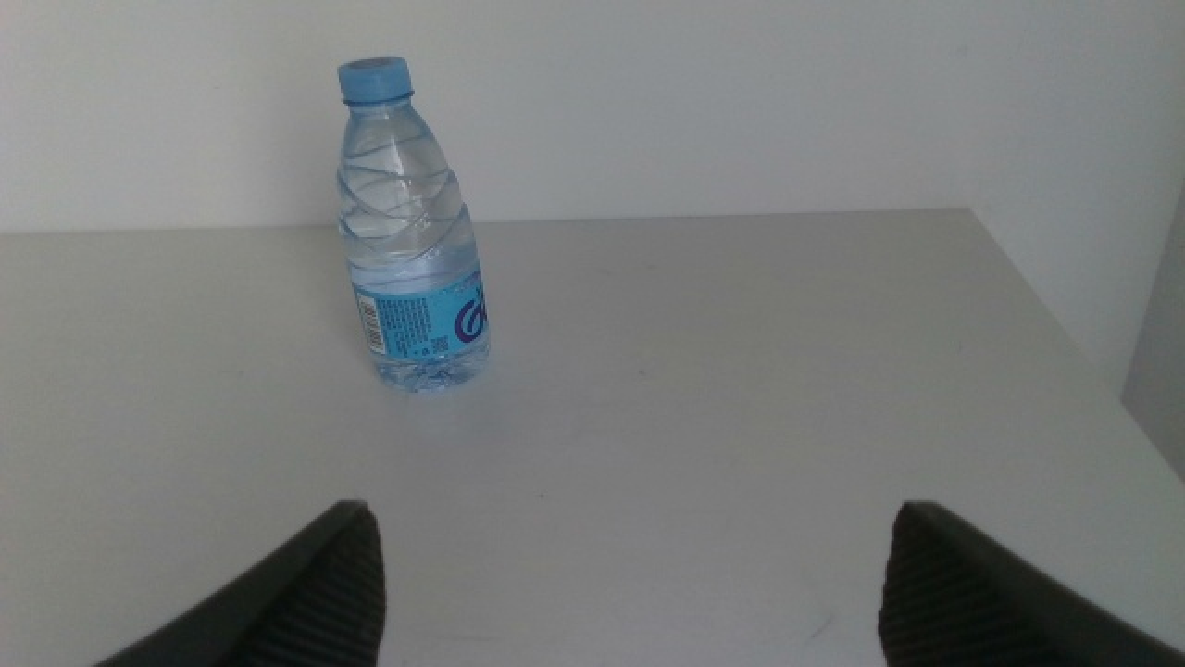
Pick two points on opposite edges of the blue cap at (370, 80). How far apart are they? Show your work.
Physical span ≈ 2.9 cm
Edges: (342, 85), (407, 74)
Span in pixels = √((407 - 342)² + (85 - 74)²) = 66 px
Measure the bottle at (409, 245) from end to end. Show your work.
Physical span ≈ 16.6 cm
Edges: (365, 60), (444, 388)
Span in pixels = √((444 - 365)² + (388 - 60)²) = 337 px
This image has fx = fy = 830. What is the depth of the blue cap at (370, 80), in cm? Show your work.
Distance = focal length × physical span / span in pixels = 830 × 2.9 / 66 = 36.5 cm
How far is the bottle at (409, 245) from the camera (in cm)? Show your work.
Distance = focal length × physical span / span in pixels = 830 × 16.6 / 337 = 40.9 cm
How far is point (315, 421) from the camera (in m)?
0.430
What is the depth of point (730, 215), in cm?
64.3
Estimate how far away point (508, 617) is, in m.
0.305
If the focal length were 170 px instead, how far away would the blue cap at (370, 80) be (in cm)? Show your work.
Distance = focal length × physical span / span in pixels = 170 × 2.9 / 66 = 7.5 cm
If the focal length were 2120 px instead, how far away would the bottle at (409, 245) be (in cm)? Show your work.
Distance = focal length × physical span / span in pixels = 2120 × 16.6 / 337 = 104.4 cm
